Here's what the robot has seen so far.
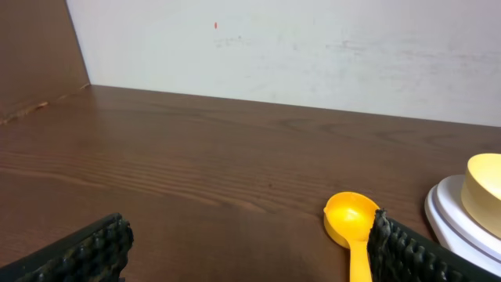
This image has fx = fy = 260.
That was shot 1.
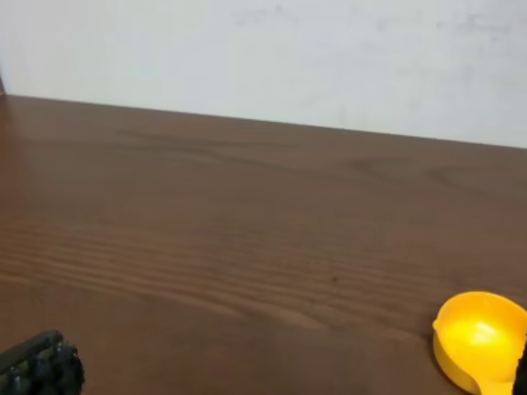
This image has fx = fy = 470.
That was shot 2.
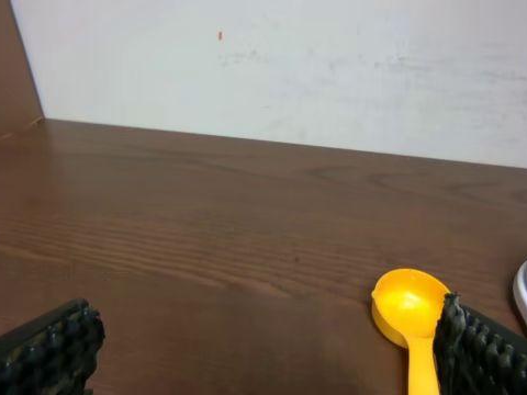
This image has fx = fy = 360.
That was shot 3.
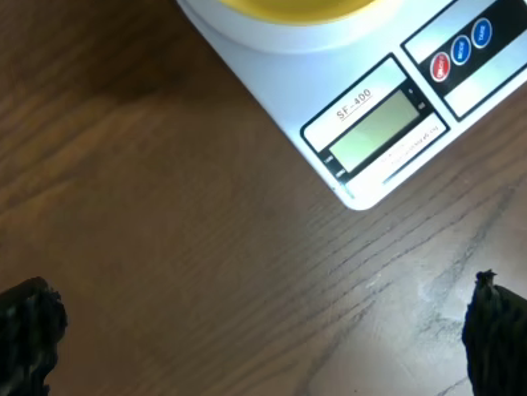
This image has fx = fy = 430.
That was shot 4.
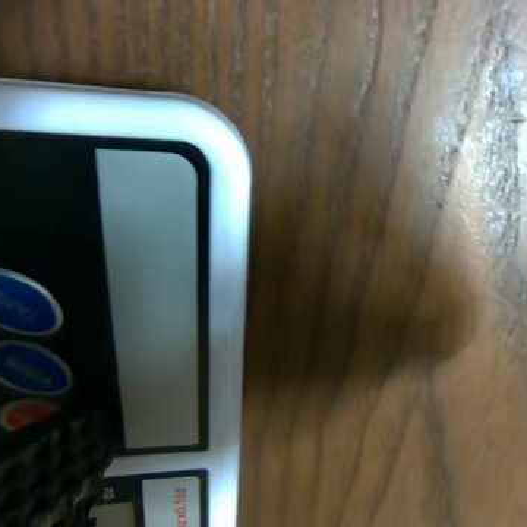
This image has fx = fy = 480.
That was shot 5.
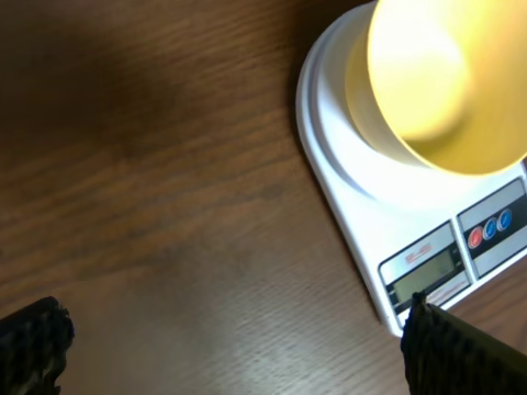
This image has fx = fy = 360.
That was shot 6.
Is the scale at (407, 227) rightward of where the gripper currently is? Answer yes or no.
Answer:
yes
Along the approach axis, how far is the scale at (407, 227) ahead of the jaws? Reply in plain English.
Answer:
The approach depth from the fingertips to the scale at (407, 227) is about 14.2 centimetres.
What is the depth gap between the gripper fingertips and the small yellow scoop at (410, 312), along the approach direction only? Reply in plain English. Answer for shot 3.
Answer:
The fingertips would draw even with the small yellow scoop at (410, 312) after a forward move of 16.2 centimetres.
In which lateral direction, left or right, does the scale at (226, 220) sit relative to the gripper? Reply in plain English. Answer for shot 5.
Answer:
The side of the gripper that the scale at (226, 220) is on is the left.
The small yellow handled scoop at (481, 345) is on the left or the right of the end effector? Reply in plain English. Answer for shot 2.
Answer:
To center on the small yellow handled scoop at (481, 345), the arm must translate right.
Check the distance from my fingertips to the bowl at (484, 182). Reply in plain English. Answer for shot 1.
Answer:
Straight-line range from the fingertips to the bowl at (484, 182): 28.4 centimetres.
